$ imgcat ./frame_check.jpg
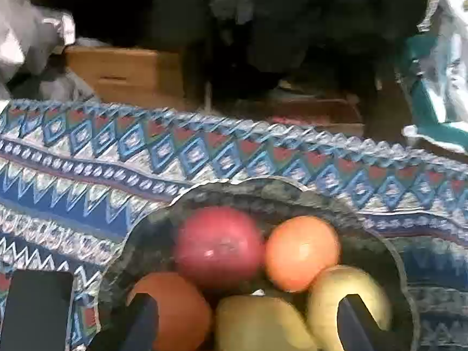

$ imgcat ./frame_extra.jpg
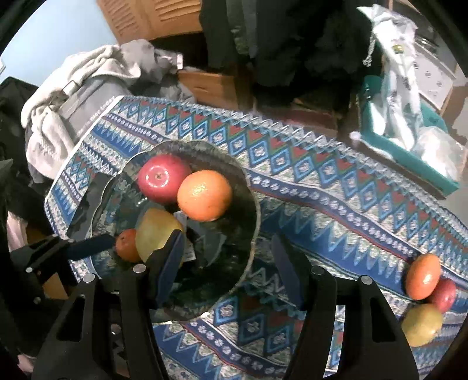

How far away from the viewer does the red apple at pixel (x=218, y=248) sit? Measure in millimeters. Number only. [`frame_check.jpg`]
241
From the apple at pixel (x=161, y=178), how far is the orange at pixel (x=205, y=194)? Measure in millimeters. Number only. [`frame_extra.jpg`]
64
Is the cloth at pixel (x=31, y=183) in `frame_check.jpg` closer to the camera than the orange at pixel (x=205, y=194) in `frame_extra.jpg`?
No
